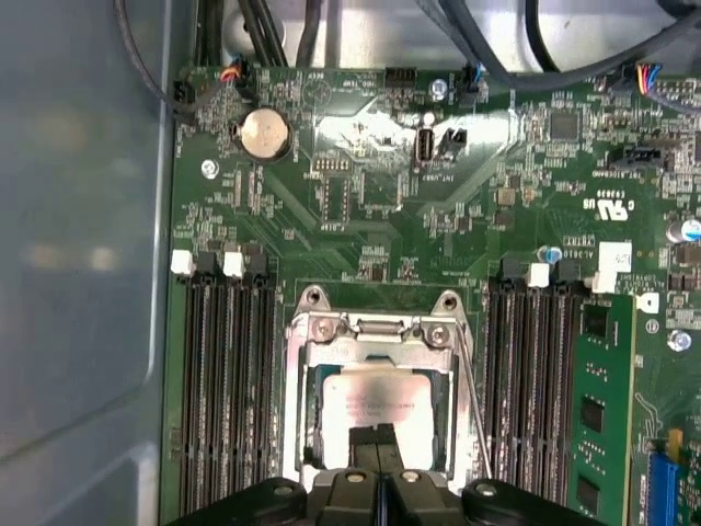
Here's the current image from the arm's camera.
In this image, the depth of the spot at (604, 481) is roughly 0.151 m.
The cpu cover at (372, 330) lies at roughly 0.174 m from the camera.
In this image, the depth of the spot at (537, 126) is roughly 0.177 m.
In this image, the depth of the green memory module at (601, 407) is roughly 0.154 m.
